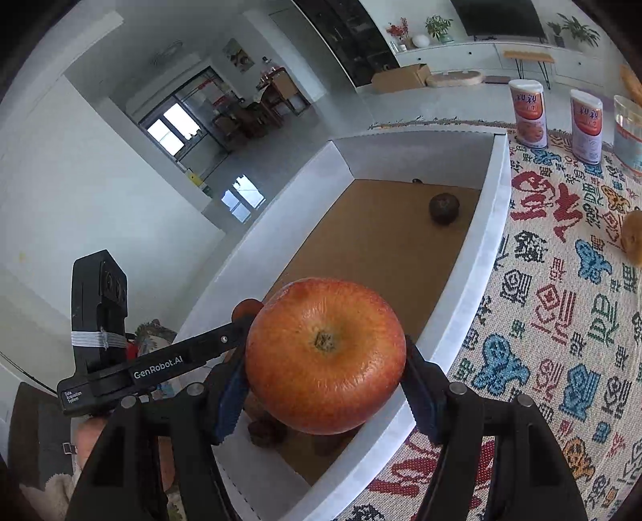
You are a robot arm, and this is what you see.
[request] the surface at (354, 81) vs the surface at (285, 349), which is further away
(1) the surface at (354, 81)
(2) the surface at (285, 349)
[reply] 1
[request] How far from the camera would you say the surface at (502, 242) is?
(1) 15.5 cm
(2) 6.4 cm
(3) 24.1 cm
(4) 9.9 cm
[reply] 3
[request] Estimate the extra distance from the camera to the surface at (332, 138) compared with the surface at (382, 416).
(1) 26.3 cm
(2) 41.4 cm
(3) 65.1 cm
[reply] 1
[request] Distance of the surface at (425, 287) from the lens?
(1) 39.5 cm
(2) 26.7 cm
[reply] 2
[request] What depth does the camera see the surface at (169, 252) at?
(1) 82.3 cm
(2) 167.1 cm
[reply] 2
